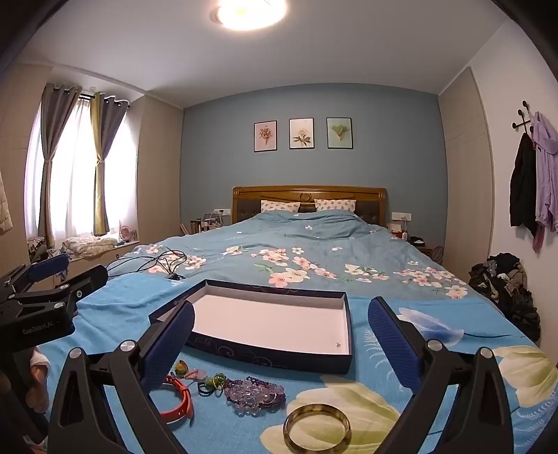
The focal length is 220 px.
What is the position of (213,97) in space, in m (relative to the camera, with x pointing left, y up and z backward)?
(0.935, 2.039, -2.428)

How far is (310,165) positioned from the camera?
7.729 ft

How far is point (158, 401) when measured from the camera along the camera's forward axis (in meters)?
0.155

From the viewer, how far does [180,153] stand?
9.079ft

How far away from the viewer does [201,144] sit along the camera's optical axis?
8.750 feet

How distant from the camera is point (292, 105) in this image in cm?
226.5

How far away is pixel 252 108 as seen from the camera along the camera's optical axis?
7.852 feet

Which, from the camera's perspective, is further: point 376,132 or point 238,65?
point 376,132

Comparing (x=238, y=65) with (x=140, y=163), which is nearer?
(x=238, y=65)

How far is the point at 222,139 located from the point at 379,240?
2.332m

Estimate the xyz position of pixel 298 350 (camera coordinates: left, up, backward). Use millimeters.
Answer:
(-25, -150, -269)

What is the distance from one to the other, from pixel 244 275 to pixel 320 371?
1.609ft

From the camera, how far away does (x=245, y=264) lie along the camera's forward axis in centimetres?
76.2

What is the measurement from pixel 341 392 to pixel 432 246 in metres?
2.653

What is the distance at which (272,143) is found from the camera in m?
2.418

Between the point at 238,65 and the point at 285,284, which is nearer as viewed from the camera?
the point at 285,284

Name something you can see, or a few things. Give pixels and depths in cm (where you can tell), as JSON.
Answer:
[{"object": "open box", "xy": [265, 354], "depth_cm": 23.7}, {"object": "purple bead bracelet", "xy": [253, 396]}, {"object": "amber bangle", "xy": [316, 426]}]

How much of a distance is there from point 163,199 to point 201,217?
60.7 centimetres
